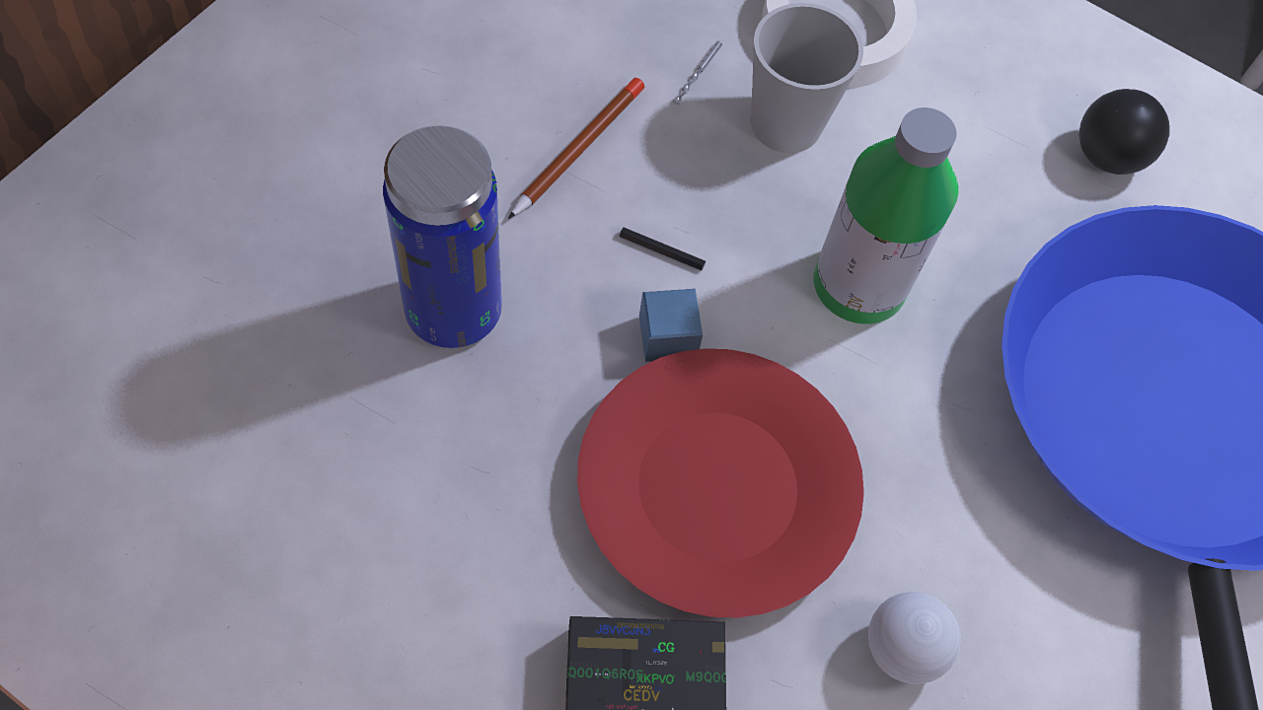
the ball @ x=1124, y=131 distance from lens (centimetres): 84
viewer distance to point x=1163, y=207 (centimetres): 82
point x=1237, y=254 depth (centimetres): 82
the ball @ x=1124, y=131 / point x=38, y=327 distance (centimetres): 69
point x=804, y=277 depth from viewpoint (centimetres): 83
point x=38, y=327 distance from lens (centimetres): 77
